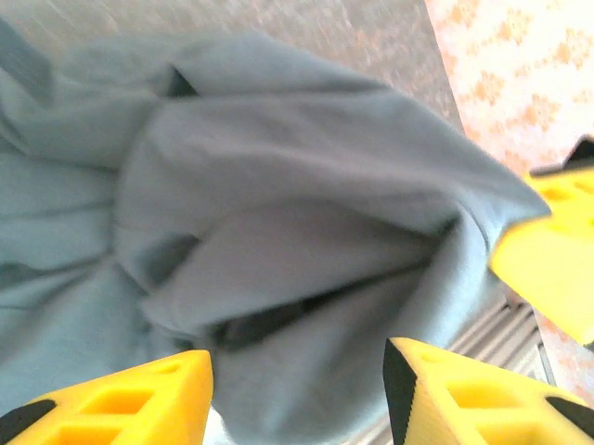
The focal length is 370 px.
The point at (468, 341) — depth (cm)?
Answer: About 52.6 centimeters.
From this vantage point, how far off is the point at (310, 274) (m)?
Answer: 0.149 meters from the camera.
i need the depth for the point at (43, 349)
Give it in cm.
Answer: The point at (43, 349) sits about 20.3 centimeters away.
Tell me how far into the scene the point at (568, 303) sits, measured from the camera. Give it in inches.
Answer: Close to 4.1 inches.
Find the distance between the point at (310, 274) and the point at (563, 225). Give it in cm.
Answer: Somewhere around 8.7 centimeters.
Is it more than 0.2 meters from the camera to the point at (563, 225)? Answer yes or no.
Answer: No
